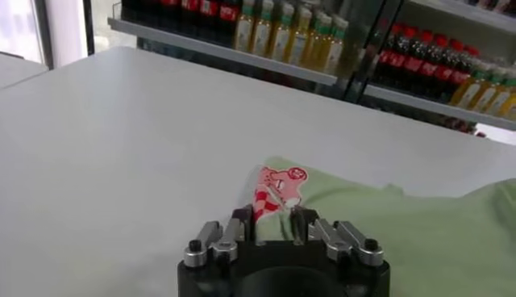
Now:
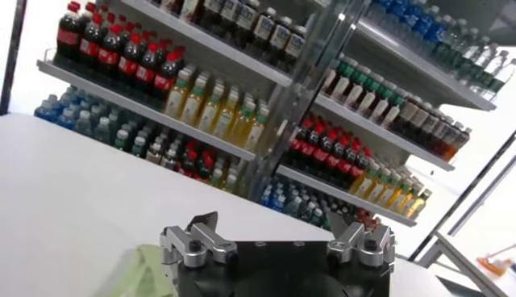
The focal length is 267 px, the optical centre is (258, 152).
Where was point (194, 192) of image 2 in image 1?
[309, 103]
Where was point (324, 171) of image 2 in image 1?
[418, 83]
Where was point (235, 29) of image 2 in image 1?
out of view
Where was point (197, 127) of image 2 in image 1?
[271, 57]
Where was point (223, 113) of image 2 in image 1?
[297, 35]
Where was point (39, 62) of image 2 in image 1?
[109, 20]
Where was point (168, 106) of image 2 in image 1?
[237, 39]
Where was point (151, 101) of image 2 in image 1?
[219, 38]
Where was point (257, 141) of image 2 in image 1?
[338, 61]
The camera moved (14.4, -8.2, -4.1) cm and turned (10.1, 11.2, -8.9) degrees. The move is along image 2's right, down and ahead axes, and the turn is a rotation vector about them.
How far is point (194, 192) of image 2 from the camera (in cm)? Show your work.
Same point in image 1: (309, 103)
Lens distortion: small
Corrected for the turn = (309, 103) rotated by (-10.1, -11.2, 8.9) degrees = (259, 155)
Disparity in x = 259 − 194 = 65 px
Pixels from centre = 259 − 258 = 1 px
Depth = (focal length × move right − pixels from centre × move ahead) / disparity = (267 × 14.4 − 1 × (-4.1)) / 65 = (3844.8 − (-4.1)) / 65 = 3848.9 / 65 = 59.2 cm
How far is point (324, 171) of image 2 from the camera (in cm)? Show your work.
Same point in image 1: (418, 83)
Lens distortion: small
Corrected for the turn = (418, 83) rotated by (-10.1, -11.2, 8.9) degrees = (356, 154)
Disparity in x = 356 − 324 = 32 px
Pixels from centre = 356 − 258 = 98 px
Depth = (focal length × move right − pixels from centre × move ahead) / disparity = (267 × 14.4 − 98 × (-4.1)) / 32 = (3844.8 − (-401.8)) / 32 = 4246.6 / 32 = 132.7 cm
